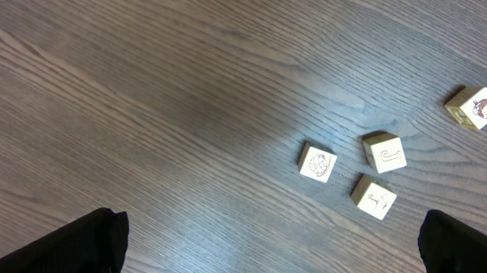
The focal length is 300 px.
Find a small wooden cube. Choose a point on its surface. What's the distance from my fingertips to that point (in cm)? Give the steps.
Where the fingertips would meet: pixel (259, 226), depth ≈ 9.5 cm
Small wooden cube: pixel (372, 198), depth ≈ 29.6 cm
Forward = object depth - fingertip depth = 29.6 - 9.5 = 20.1 cm
Right of the fingertips ≈ 11.2 cm
Down from the fingertips ≈ 4.3 cm
Straight-line distance = sqrt(forward^2 + right^2 + down^2) = sqrt(20.1^2 + 11.2^2 + 4.3^2) = 23.4 cm
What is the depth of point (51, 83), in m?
0.33
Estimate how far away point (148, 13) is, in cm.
31.5
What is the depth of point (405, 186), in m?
0.32
